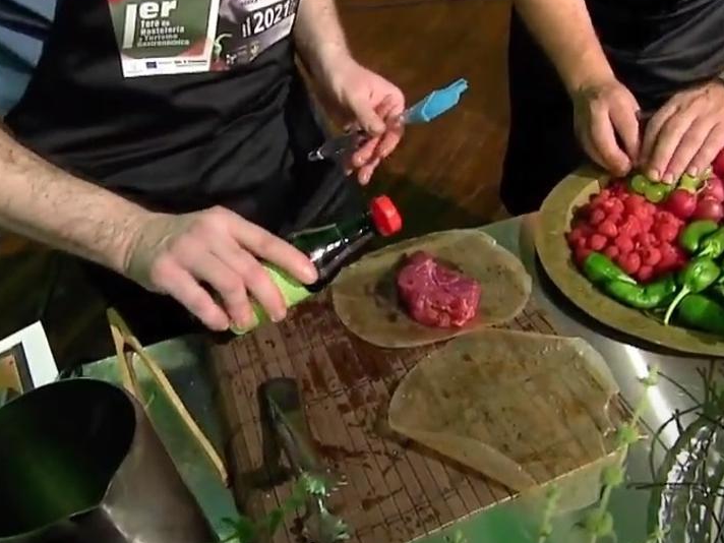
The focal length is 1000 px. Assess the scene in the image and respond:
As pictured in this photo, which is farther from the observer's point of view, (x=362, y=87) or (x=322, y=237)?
(x=362, y=87)

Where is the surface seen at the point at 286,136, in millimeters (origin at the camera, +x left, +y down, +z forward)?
(99, -176, 1311)

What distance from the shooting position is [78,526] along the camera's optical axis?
0.55 m

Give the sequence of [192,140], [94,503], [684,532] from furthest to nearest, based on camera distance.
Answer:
1. [192,140]
2. [684,532]
3. [94,503]

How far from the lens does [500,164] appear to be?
8.69 feet

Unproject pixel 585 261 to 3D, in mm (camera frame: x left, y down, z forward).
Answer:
(-225, -10, 1012)

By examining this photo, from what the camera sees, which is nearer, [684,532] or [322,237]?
[684,532]

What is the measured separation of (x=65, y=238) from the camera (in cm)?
93

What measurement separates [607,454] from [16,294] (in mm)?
1911

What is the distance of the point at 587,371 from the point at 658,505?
17cm

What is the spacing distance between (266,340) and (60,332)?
148cm

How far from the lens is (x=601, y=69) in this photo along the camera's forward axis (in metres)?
1.24

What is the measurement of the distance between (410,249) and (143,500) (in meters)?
0.54

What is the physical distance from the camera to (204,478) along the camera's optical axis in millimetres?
870

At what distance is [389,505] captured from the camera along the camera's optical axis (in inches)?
31.5

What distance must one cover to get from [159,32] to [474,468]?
58 cm

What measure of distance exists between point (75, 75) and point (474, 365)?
1.75 ft

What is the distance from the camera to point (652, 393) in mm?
903

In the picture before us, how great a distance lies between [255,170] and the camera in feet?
4.16

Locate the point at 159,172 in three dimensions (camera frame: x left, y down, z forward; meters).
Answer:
(0.24, -0.12, 1.19)

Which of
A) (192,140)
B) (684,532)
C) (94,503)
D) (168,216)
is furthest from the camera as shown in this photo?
(192,140)

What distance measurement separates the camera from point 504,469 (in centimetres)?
82

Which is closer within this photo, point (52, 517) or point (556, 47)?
point (52, 517)
